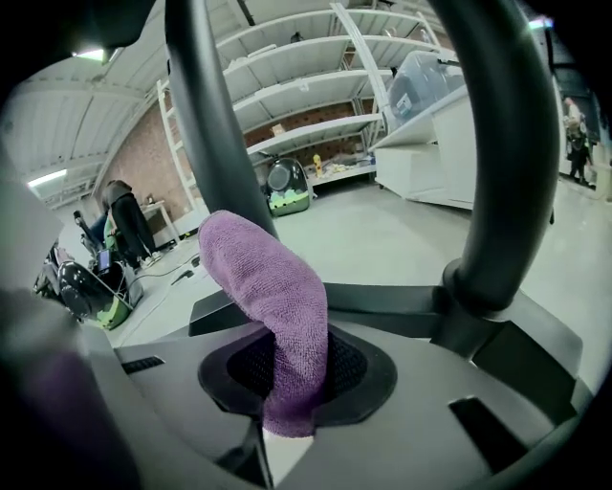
* **viewer distance to pixel column 233, row 275 (inches):** 4
* **viewer distance to the cloth near column 272, row 297 (inches):** 3
* **viewer distance to pixel column 232, row 307 (inches):** 5
* **viewer distance to pixel column 287, row 287 (inches):** 4
* **viewer distance to pixel column 426, row 293 (inches):** 4
